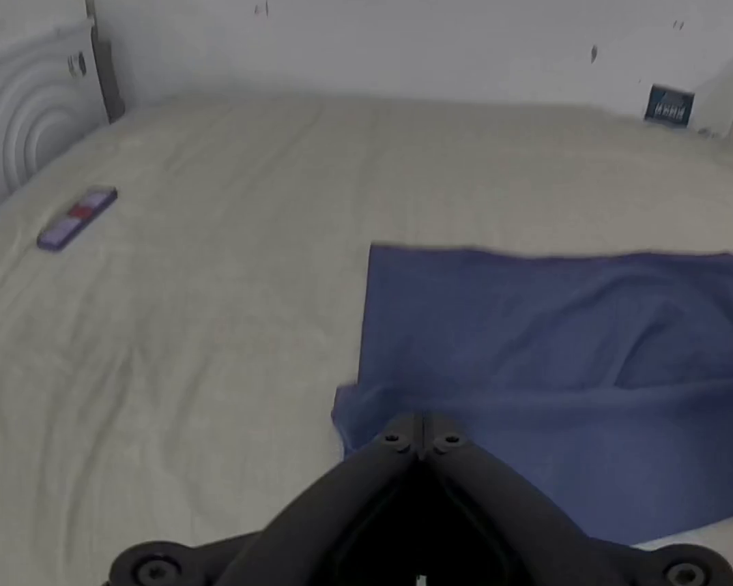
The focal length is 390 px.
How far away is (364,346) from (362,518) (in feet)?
0.954

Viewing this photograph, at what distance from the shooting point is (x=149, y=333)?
0.379 meters

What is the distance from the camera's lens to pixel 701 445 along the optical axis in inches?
9.66

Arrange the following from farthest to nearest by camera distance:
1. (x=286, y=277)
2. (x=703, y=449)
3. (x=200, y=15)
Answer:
(x=200, y=15), (x=286, y=277), (x=703, y=449)

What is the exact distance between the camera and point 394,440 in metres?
0.098

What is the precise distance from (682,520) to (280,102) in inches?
44.34

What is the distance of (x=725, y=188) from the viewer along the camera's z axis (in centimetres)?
54.2

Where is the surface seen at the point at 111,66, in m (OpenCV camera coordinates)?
(-0.973, -0.774, 1.064)

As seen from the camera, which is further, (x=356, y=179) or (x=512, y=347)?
(x=356, y=179)

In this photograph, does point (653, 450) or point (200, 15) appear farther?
point (200, 15)

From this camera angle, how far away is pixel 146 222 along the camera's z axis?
1.734 feet

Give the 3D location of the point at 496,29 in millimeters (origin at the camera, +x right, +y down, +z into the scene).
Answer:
(342, -725, 854)

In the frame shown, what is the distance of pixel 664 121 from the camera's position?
90.6 centimetres

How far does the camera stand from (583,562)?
47 millimetres

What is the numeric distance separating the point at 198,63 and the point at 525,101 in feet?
3.439

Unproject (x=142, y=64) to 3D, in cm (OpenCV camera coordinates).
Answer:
(-81.8, -75.3, 105.6)

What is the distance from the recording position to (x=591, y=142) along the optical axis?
70.6 centimetres

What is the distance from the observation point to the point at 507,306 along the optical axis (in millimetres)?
384

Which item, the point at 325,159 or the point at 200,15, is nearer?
the point at 325,159

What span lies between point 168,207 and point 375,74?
75.1 cm

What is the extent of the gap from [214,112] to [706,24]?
1.496 m

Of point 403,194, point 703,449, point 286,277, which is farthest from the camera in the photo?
point 403,194

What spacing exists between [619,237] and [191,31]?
4.252 feet
